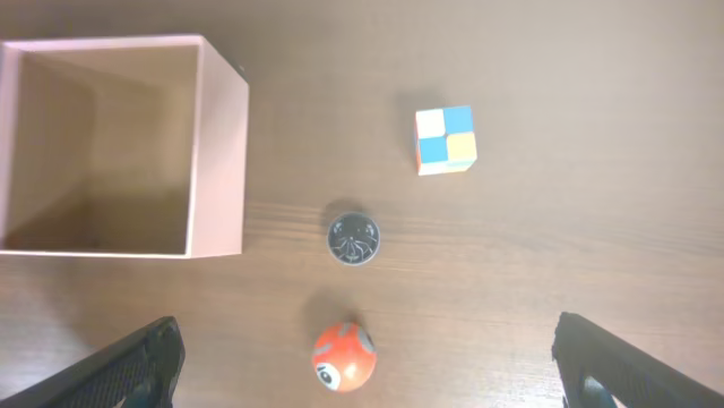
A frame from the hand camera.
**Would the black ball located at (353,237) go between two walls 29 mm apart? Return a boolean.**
false

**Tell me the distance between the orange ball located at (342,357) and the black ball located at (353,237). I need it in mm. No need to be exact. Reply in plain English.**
~109 mm

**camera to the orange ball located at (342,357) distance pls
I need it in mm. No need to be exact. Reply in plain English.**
I'd estimate 316 mm.

